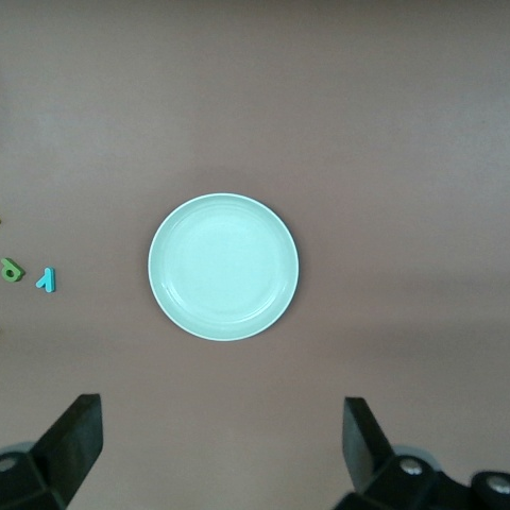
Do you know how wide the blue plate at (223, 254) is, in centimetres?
19.7 centimetres or so.
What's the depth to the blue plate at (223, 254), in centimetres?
That's 55.8 centimetres.
